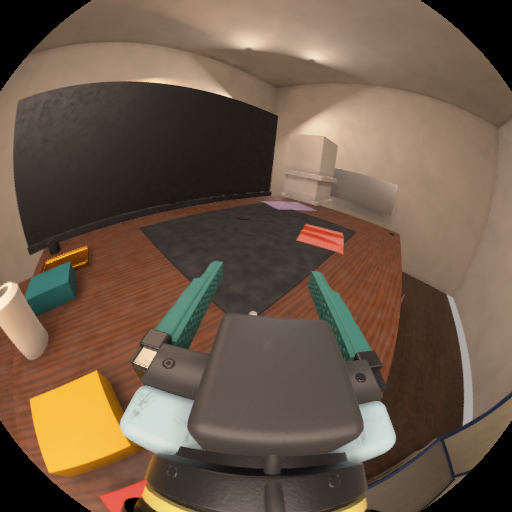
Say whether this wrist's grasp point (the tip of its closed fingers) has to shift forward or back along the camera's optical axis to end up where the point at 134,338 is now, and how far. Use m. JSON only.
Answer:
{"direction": "forward", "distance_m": 0.094}

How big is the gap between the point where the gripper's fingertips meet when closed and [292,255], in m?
0.444

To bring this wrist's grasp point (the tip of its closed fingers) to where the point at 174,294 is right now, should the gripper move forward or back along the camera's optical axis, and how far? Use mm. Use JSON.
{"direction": "forward", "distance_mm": 217}

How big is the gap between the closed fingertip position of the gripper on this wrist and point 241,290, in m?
0.262

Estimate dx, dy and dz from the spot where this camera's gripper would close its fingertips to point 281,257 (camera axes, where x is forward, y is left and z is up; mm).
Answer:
(410, -71, 13)

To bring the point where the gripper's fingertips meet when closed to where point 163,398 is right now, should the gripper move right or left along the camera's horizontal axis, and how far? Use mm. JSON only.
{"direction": "left", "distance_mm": 36}

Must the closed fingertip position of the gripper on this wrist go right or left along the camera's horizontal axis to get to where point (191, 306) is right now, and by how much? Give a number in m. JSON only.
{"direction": "left", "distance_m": 0.047}

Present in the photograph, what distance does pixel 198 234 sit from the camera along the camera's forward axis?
0.680 m

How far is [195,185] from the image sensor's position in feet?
3.432

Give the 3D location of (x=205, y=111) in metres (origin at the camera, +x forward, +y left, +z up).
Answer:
(0.842, 0.307, 0.878)

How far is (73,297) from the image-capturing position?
288 millimetres

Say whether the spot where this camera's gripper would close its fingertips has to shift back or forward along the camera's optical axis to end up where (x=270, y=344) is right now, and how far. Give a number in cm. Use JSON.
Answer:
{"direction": "back", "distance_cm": 12.9}

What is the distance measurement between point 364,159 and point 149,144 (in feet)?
8.393

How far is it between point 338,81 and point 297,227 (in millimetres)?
2781

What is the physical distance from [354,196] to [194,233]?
2156mm

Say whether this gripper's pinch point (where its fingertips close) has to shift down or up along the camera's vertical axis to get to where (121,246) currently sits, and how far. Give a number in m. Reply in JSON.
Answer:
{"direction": "up", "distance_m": 0.052}

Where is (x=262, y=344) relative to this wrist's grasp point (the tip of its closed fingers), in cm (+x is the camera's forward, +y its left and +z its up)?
(-12.9, 0.8, -0.3)

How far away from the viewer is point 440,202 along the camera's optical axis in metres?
1.436

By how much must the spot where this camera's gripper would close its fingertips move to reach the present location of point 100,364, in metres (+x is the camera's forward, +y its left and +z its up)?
(0.025, 0.275, -0.168)

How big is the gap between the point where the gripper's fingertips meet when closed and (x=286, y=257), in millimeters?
423
